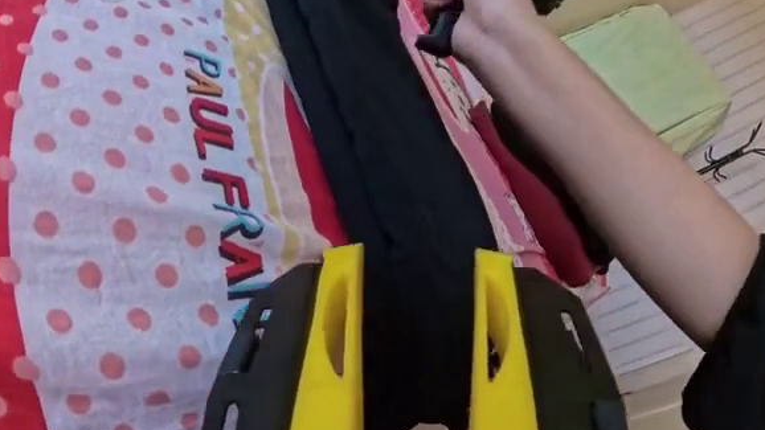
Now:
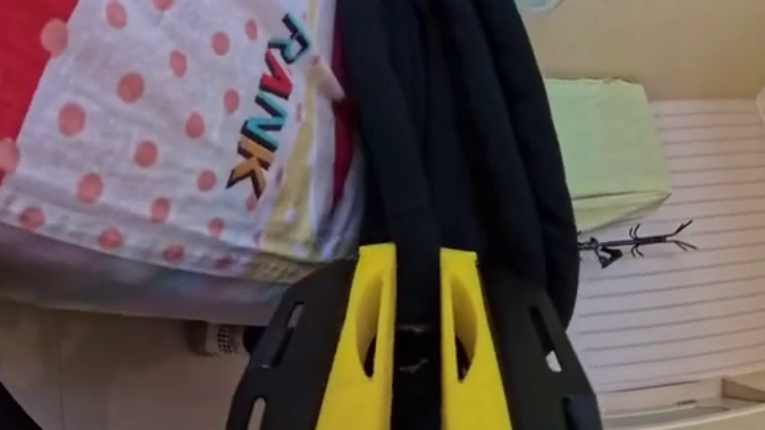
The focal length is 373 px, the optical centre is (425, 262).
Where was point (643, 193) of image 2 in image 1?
[704, 112]
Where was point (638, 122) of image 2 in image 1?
[669, 42]
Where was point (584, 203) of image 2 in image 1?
[657, 140]
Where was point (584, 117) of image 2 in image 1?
[615, 59]
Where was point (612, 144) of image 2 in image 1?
[653, 76]
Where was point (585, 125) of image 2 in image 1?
[619, 66]
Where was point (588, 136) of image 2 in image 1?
[626, 77]
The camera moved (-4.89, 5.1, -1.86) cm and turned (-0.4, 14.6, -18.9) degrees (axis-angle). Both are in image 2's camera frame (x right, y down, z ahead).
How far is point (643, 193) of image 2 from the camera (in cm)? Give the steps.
Same point in image 1: (704, 112)
Lens distortion: too large to triangulate
Depth by eye ≈ 214.1 cm
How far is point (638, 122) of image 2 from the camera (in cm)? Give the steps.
Same point in image 1: (669, 42)
Lens distortion: too large to triangulate
Depth by eye ≈ 216.5 cm
